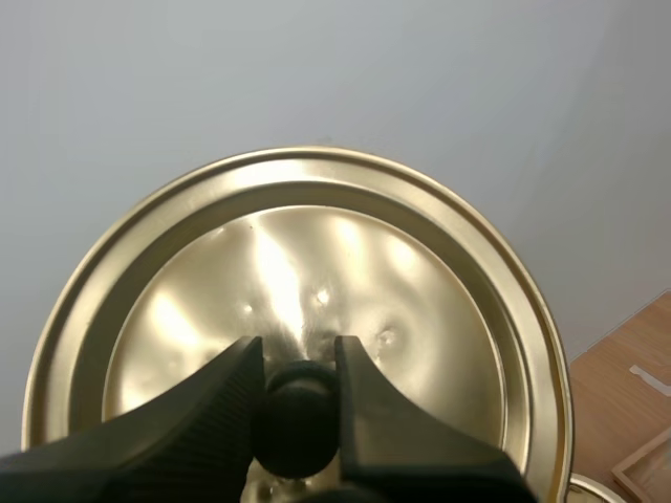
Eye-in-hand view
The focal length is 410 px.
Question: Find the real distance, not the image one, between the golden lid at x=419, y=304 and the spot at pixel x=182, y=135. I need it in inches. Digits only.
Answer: 10.7

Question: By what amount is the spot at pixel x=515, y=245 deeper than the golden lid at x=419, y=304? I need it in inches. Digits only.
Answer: 13.6

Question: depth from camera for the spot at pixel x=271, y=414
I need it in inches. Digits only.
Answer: 4.3

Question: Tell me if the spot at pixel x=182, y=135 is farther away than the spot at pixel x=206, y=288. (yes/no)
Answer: yes

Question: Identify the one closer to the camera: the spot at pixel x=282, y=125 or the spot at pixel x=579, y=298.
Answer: spot at pixel x=282, y=125

